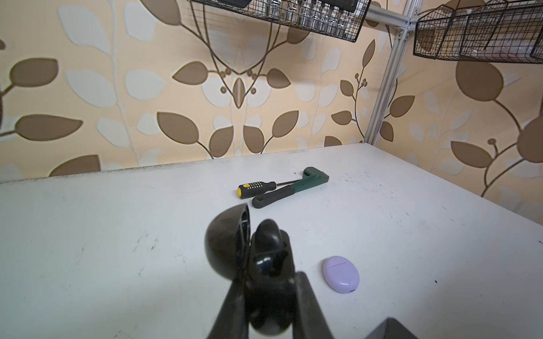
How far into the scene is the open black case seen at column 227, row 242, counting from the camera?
0.087 meters.
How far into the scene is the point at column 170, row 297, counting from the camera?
0.247 meters.
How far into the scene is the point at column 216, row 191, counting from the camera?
0.447 meters.
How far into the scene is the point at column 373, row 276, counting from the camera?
0.299 meters.
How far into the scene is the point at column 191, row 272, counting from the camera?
0.278 meters.
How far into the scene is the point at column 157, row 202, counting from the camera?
0.397 meters.
